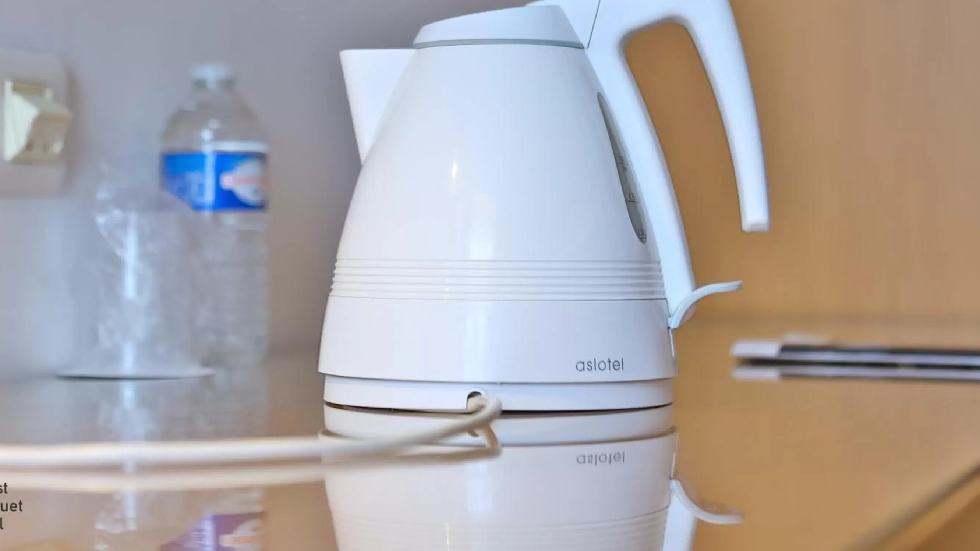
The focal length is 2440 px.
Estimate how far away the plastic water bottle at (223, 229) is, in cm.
144.1
